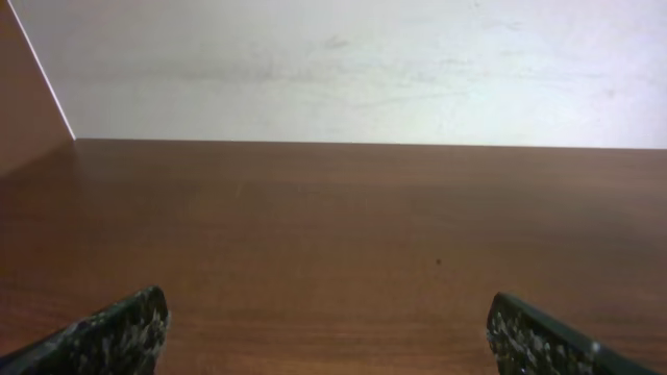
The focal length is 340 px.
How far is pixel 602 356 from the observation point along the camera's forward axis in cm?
6.1

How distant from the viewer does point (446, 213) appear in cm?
43.2

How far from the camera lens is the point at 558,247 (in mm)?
372

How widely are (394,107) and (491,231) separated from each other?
0.933 feet

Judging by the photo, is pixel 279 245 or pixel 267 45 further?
pixel 267 45

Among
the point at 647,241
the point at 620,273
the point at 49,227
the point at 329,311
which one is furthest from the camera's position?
the point at 49,227

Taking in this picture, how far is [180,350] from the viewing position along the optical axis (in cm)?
27.0

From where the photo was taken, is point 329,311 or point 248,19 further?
point 248,19

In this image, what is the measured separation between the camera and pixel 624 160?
1.816 ft

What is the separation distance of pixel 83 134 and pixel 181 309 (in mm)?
548

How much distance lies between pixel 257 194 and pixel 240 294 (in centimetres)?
18.2

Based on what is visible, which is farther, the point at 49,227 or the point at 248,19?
the point at 248,19

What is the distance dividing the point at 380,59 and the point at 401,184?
0.214 m

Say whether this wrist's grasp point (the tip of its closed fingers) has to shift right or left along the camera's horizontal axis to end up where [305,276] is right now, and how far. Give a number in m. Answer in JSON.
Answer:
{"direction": "left", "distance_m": 0.027}

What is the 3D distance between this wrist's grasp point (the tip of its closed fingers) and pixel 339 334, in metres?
0.207

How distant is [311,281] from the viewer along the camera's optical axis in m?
0.333

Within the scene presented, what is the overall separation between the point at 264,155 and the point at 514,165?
0.415 m

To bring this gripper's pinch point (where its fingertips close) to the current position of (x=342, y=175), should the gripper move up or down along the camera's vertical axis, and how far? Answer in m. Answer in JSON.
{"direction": "up", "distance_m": 0.053}

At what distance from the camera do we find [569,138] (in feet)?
1.951

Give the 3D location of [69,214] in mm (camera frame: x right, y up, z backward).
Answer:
(-347, -34, -438)

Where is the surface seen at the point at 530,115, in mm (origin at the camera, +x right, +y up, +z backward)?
(339, 126, -578)

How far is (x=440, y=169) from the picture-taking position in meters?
0.535

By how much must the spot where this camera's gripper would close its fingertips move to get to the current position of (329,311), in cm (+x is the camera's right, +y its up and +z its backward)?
(-0.3, -7.7, -20.7)

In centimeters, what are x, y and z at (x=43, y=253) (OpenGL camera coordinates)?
(-32.3, -7.3, -37.2)

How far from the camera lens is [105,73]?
59.5 centimetres

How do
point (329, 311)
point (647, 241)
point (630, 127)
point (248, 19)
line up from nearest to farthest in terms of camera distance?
1. point (329, 311)
2. point (647, 241)
3. point (248, 19)
4. point (630, 127)

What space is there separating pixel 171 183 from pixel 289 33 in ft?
0.979
